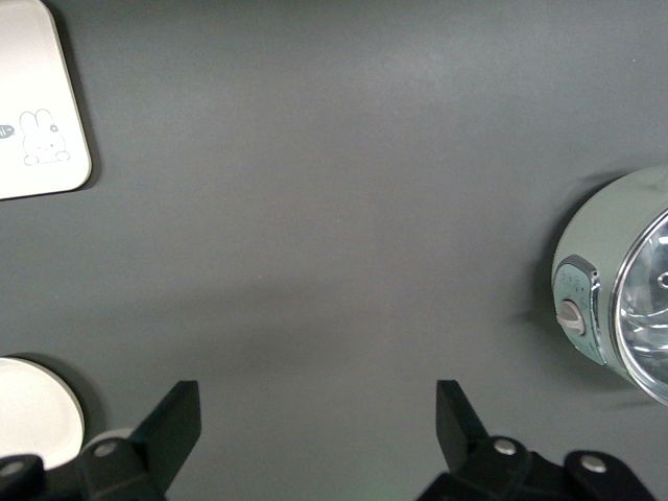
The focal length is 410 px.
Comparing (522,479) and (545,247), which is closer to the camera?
(522,479)

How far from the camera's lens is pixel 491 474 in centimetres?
9.3

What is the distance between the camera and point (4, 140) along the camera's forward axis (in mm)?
496

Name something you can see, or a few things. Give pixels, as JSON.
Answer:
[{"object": "shiny steel pot", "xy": [626, 293]}]

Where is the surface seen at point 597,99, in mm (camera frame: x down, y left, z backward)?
(-177, -302, -464)

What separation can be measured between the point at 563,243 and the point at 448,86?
228 mm

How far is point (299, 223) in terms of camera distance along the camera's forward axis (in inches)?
20.04

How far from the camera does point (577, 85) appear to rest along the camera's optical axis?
0.461 m

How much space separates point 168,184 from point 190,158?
0.044m

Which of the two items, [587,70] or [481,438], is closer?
[481,438]

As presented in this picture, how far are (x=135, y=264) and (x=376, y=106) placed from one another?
0.367m

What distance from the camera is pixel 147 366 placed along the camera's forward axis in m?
0.563

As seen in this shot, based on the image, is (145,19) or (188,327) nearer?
(145,19)

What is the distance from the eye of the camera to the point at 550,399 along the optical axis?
554 mm

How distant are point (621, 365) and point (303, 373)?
1.213 feet

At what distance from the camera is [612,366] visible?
16.58 inches

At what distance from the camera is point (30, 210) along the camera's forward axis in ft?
1.695

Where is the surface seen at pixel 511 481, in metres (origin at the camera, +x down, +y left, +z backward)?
(0.053, -0.040, -0.092)
